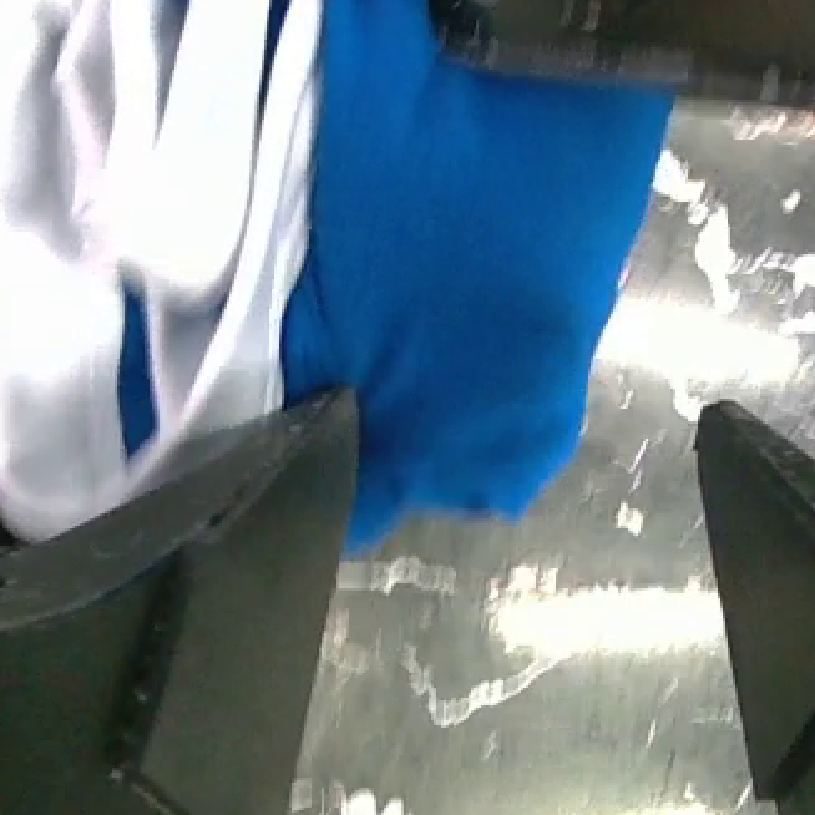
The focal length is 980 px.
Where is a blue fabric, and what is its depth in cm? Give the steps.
Position in the image: (482, 200)
Edges: (319, 131), (660, 152)
Size in the image = √((660 − 319)² + (152 − 131)²) = 342 px
Actual size ≈ 5.1 cm
Distance = focal length × actual size ÷ size in the image = 980 × 5.1 ÷ 342 = 14.6 cm
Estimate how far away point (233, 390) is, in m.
0.131
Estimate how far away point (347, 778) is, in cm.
16.5
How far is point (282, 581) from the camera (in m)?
0.112
